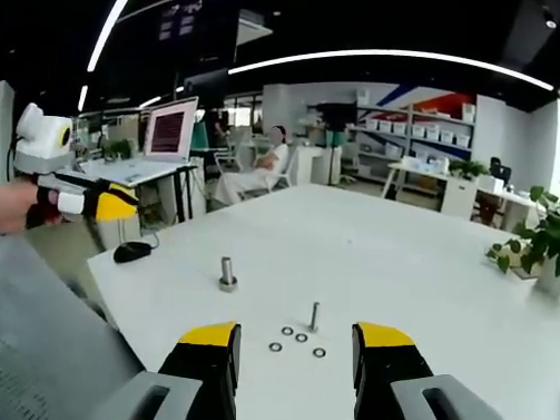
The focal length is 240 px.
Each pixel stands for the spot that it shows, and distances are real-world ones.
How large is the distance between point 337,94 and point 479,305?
19.343ft

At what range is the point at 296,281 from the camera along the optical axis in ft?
1.525

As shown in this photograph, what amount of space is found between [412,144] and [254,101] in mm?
4456

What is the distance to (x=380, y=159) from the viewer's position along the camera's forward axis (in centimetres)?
495.3

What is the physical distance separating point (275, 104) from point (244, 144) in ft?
8.861

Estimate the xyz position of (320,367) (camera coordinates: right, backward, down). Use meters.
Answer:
(0.054, -0.268, 0.215)

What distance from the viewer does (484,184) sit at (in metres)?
2.024

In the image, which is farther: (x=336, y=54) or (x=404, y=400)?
(x=336, y=54)

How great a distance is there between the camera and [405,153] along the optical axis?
449.8 cm

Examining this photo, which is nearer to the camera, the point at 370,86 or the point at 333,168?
the point at 333,168

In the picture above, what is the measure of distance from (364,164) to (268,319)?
211.91 inches

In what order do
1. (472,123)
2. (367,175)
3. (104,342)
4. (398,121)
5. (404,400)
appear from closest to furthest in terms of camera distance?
(404,400) → (104,342) → (472,123) → (398,121) → (367,175)

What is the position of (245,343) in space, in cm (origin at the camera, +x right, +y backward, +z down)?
(-5.3, -30.6, 19.7)

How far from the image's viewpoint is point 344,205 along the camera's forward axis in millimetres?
972

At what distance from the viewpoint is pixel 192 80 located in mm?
1325

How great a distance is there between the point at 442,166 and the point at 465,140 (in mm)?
2049

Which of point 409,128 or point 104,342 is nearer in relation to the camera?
point 104,342

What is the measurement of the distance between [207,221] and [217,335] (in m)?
0.700

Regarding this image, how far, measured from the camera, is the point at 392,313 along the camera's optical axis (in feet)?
1.191

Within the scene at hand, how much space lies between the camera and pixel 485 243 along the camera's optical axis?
63.3cm

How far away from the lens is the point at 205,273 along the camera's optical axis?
0.476m

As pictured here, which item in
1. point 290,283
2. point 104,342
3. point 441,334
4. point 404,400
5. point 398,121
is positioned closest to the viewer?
point 404,400

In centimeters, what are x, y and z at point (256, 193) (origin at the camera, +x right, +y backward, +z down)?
(-24.7, -248.4, -17.8)
